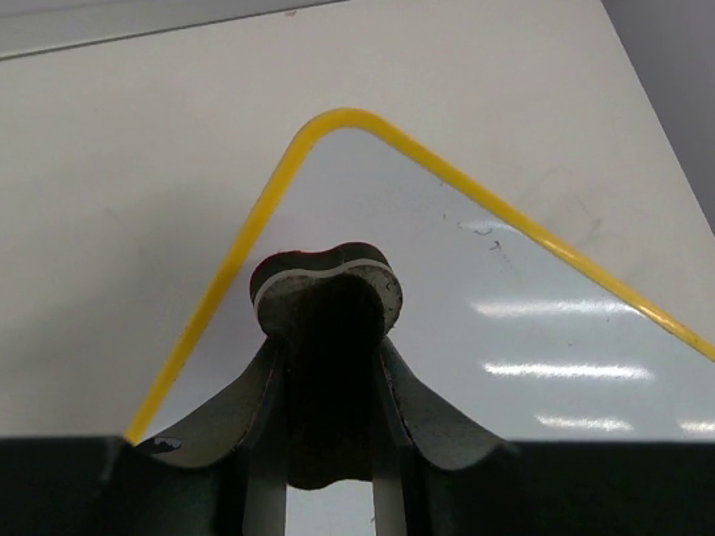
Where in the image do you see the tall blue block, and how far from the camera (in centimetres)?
No tall blue block in view, so I can't say.
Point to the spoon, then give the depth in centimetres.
I don't see a spoon.
Out of point x=193, y=142 and point x=94, y=283, which one is the farther away?
point x=193, y=142
Report the depth value at point x=135, y=36. Roughly is fine.
31 cm
